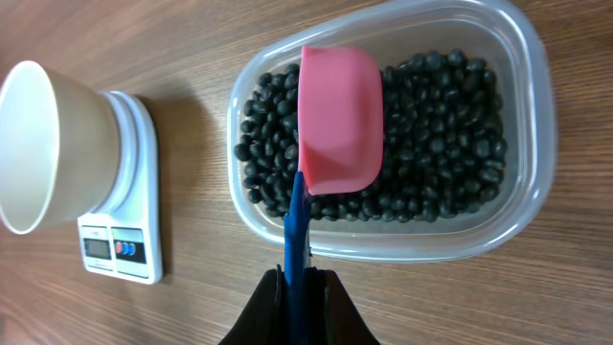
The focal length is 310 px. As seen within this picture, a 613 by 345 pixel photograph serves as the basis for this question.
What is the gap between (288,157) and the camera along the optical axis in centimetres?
17.4

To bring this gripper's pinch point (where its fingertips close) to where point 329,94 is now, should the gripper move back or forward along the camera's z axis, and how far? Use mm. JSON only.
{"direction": "forward", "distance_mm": 30}

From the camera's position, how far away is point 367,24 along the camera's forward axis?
151 millimetres

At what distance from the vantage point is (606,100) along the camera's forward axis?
0.516 feet

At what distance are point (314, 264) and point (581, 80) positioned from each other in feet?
0.658

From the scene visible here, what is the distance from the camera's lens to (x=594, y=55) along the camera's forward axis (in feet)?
0.525

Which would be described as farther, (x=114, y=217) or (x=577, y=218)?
(x=114, y=217)

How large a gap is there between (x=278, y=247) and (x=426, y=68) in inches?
6.96

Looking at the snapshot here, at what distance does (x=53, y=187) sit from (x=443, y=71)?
30.9cm

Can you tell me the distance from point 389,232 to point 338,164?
7.4 cm

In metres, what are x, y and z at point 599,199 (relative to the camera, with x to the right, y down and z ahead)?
(0.152, 0.014, 0.158)

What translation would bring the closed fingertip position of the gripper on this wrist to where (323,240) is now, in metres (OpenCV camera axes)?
(0.011, 0.001, 0.068)

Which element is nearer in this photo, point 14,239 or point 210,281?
point 210,281

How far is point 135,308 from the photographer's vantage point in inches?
14.63

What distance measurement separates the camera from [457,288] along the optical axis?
0.191 m

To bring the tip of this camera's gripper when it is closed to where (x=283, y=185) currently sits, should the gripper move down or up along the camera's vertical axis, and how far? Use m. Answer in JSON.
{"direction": "up", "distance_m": 0.027}

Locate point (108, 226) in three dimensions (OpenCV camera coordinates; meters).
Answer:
(-0.229, 0.064, 0.363)

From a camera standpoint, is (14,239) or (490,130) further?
(14,239)

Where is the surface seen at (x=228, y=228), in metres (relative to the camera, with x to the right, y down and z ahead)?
(-0.071, 0.053, 0.293)

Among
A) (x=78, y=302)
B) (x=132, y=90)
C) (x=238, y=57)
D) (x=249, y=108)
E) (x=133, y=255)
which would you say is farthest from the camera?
(x=78, y=302)

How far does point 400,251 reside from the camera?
0.141 metres

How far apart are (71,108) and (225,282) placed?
208mm

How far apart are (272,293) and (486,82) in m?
0.148

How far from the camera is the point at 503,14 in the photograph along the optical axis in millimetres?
119

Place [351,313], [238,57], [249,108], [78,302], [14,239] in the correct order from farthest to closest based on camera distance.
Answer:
[14,239] > [78,302] > [238,57] > [249,108] > [351,313]

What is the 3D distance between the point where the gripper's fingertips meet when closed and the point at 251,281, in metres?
0.199

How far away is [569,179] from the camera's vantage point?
0.164 meters
